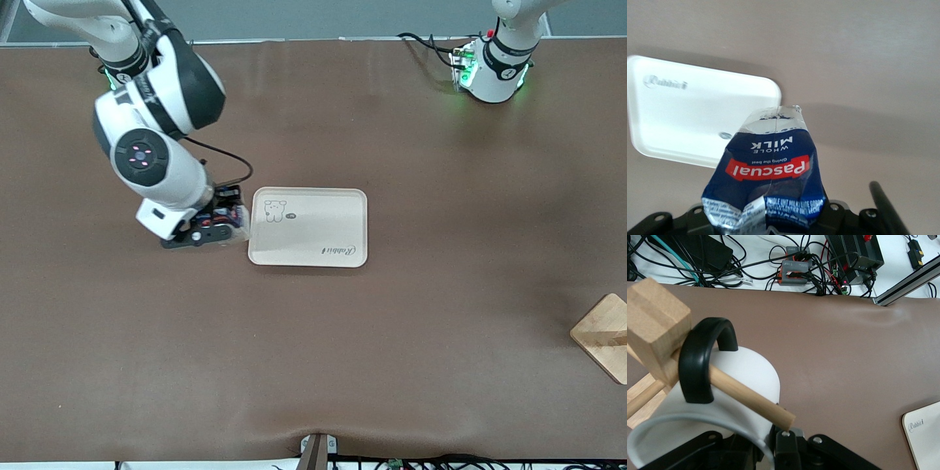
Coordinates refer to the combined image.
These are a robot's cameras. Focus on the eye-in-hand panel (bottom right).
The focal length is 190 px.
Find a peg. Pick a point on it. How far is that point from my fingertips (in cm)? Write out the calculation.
Where the fingertips would meet: at (773, 426), depth ~ 16.4 cm
Peg: at (749, 399), depth ~ 10.0 cm
Forward = object depth - fingertip depth = 10.0 - 16.4 = -6.4 cm
Right of the fingertips ~ -0.8 cm
Down from the fingertips ~ -3.9 cm
Total distance = sqrt(forward**2 + right**2 + down**2) = sqrt((-6.4)**2 + (-0.8)**2 + (-3.9)**2) = 7.5 cm
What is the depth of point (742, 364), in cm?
14.0
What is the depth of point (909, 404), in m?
0.649
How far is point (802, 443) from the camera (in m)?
0.116
